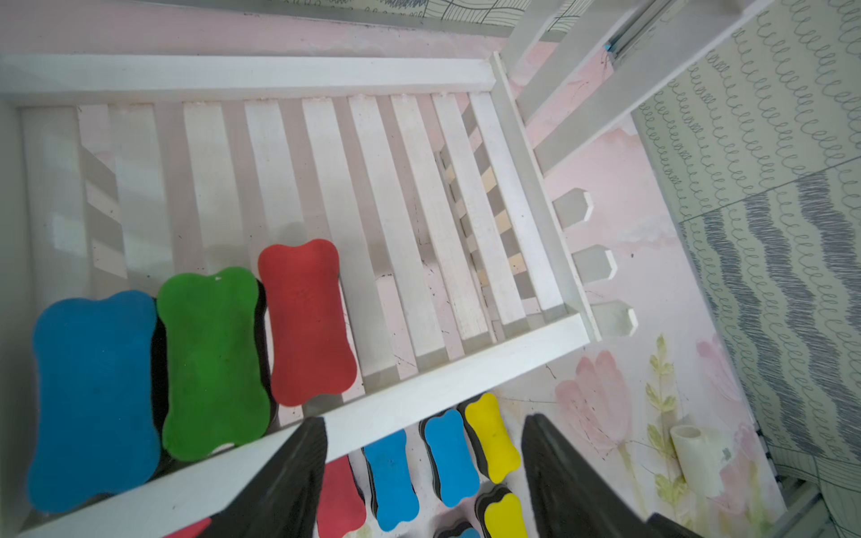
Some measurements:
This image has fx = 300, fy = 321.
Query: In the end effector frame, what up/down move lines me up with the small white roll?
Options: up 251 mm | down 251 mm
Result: down 251 mm
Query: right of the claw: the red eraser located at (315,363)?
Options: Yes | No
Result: No
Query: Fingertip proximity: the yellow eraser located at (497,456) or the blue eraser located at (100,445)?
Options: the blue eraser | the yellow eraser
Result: the blue eraser
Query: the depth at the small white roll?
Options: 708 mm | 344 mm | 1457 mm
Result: 344 mm
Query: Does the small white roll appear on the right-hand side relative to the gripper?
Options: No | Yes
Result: Yes
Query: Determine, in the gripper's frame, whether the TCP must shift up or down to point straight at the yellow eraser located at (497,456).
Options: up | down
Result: down
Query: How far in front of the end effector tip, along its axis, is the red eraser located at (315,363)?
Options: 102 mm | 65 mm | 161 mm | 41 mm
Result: 41 mm
